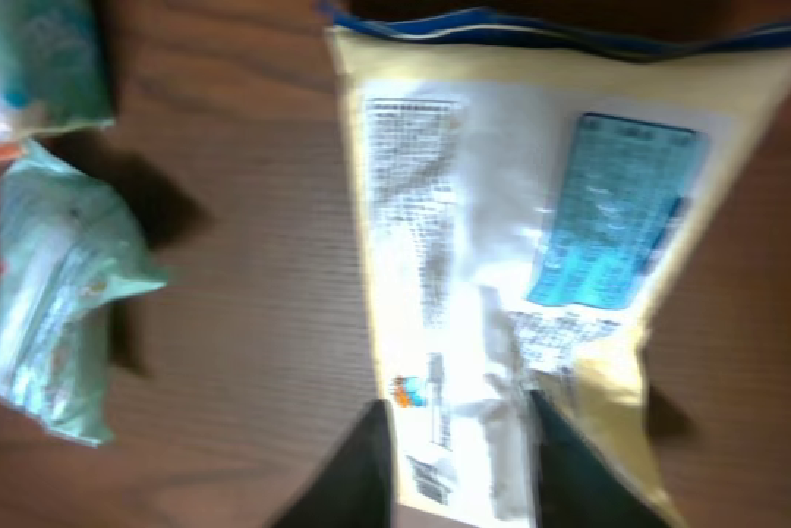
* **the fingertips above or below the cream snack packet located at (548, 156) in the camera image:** below
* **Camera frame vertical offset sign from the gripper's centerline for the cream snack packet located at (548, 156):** up
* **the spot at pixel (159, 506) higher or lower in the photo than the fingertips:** lower
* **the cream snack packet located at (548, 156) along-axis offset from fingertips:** 8.5 cm
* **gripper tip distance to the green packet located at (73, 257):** 15.5 cm
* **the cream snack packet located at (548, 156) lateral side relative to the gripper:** right
